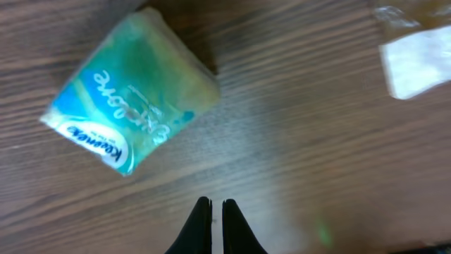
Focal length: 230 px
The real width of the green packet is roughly 0.06 meters.
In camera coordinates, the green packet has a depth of 0.10 meters.
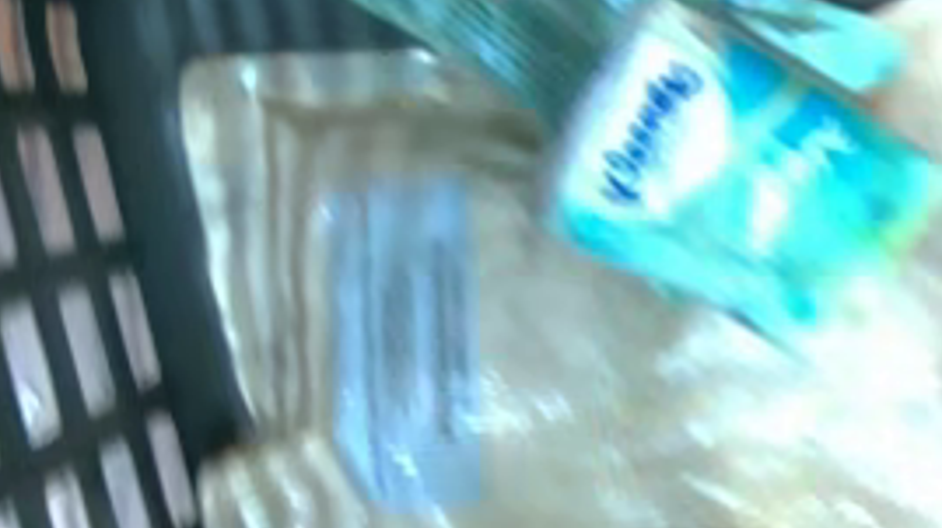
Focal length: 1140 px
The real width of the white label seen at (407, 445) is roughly 0.03 meters.
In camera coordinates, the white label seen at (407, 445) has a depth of 0.27 meters.
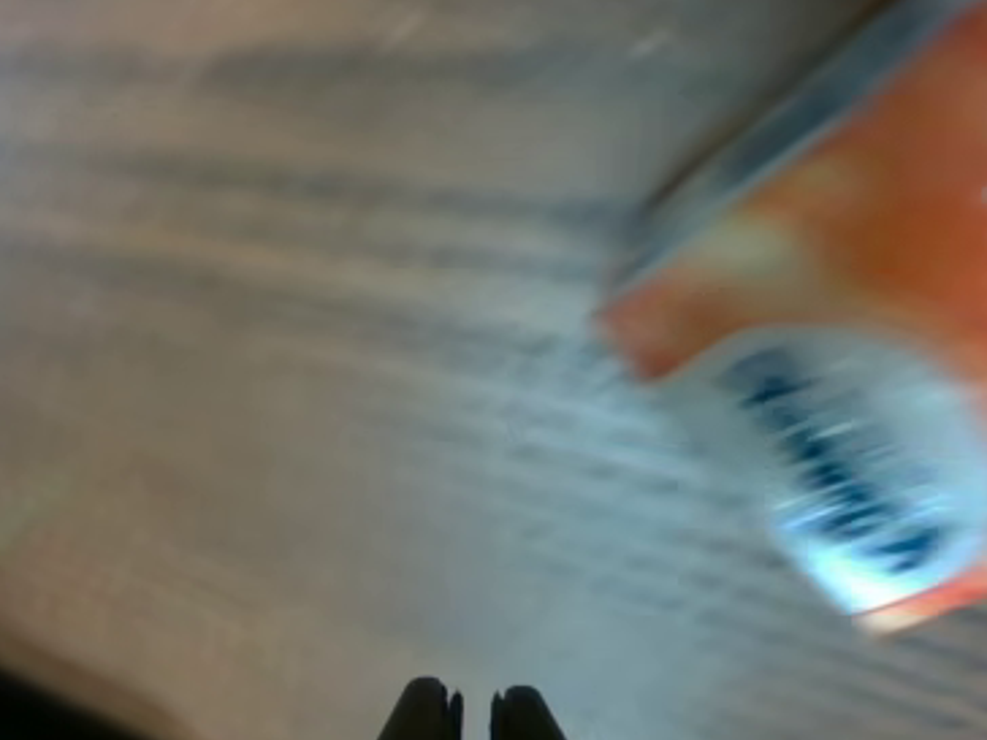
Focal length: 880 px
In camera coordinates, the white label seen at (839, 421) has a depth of 0.09 meters.
